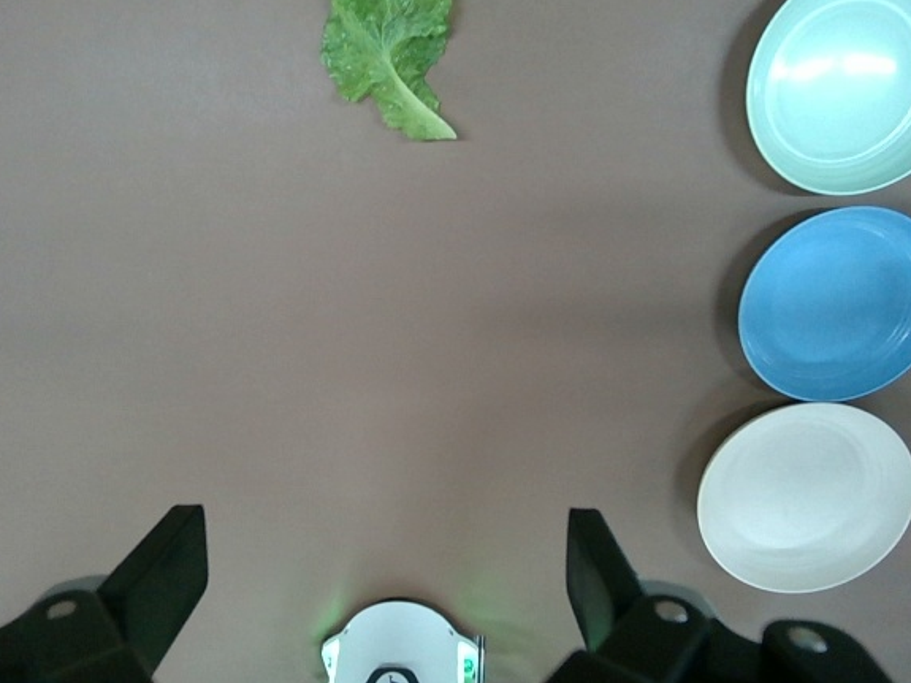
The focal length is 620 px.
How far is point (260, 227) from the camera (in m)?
0.607
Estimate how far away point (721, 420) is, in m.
0.656
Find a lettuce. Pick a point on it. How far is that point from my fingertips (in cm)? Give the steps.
Where the fingertips would meet: at (386, 543), depth ≈ 16.4 cm
Lettuce: at (388, 41), depth ≈ 54.6 cm
Forward = object depth − fingertip depth = 54.6 − 16.4 = 38.2 cm
Right of the fingertips ≈ -2.2 cm
Down from the fingertips ≈ -30.2 cm
Straight-line distance = √(forward² + right² + down²) = √(38.2² + (-2.2)² + (-30.2)²) = 48.7 cm
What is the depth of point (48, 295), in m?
0.632
